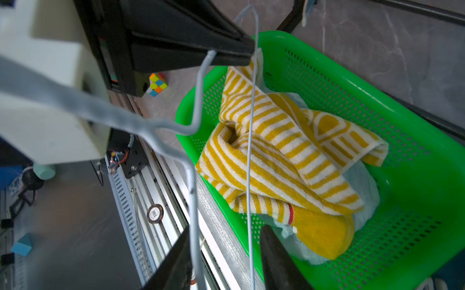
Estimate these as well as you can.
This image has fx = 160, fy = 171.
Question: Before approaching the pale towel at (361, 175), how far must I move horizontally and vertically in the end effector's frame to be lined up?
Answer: Right 21.3 centimetres, down 7.3 centimetres.

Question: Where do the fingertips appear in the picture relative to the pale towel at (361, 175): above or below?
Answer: Below.

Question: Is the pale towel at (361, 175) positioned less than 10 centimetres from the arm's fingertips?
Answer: Nope.

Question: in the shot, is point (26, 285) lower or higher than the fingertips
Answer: Lower.

